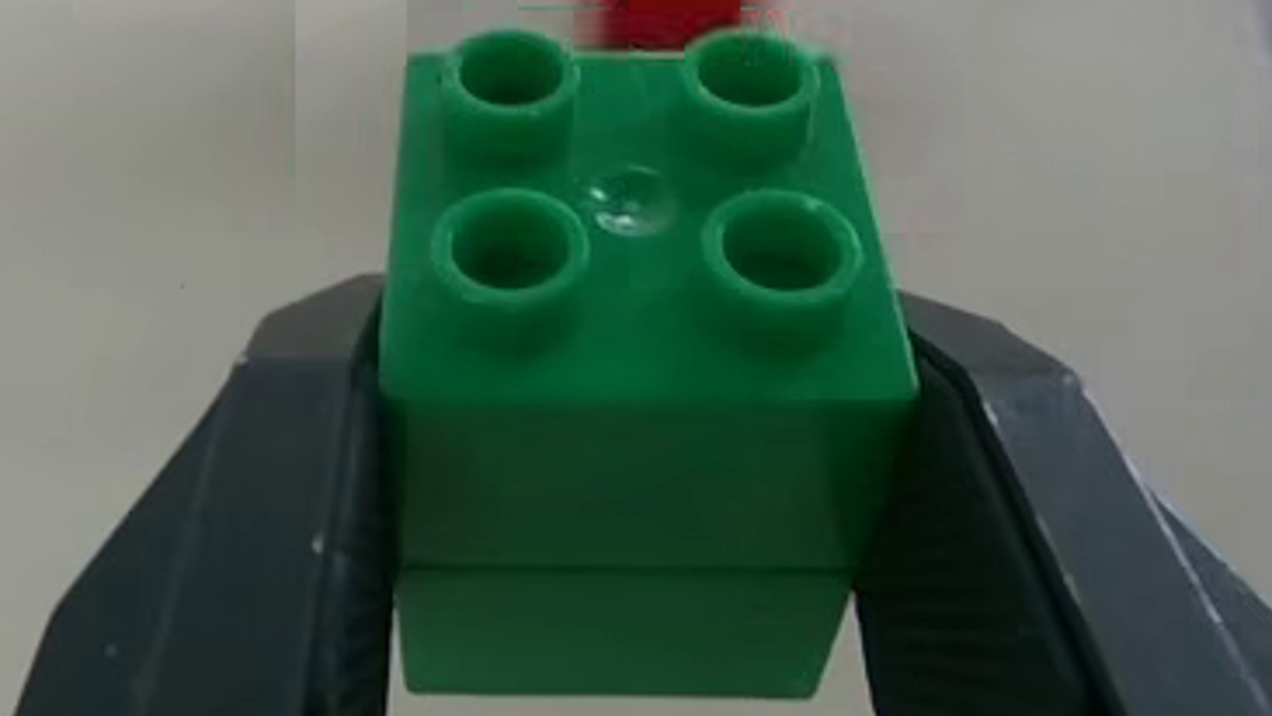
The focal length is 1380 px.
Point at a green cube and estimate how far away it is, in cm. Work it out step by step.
Pixel: (644, 356)
Edge pixels: (380, 363), (908, 363)
Size in the image = 908 − 380 = 528 px
True size ≈ 3.0 cm
Distance = focal length × true size / size in the image = 1380 × 3.0 / 528 = 7.8 cm
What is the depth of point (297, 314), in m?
0.084
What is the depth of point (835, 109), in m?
0.093
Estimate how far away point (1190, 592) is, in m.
0.062
